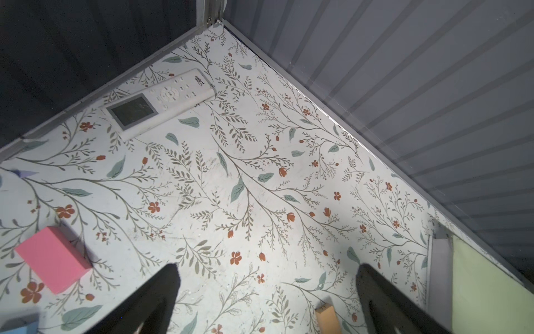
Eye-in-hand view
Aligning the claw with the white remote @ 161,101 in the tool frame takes 15.8cm left and 4.3cm up.
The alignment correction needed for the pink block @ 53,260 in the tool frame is 21.9cm left and 7.9cm down.
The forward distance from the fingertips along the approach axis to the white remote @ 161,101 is 22.9cm.
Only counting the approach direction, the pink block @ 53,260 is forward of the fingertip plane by 6.8cm.
